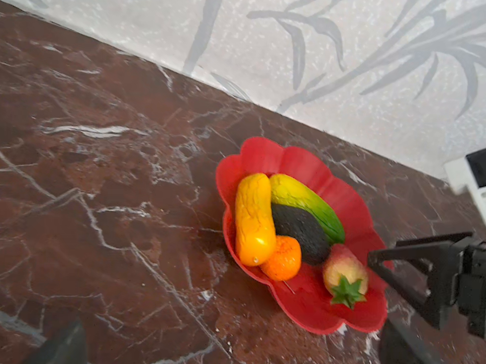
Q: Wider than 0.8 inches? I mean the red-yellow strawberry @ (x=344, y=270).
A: yes
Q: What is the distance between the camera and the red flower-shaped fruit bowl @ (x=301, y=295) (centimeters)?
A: 39.3 centimeters
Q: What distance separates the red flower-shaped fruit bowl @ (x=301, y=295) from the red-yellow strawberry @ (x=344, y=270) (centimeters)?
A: 5.8 centimeters
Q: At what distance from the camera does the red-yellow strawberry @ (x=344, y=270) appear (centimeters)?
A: 37.9 centimeters
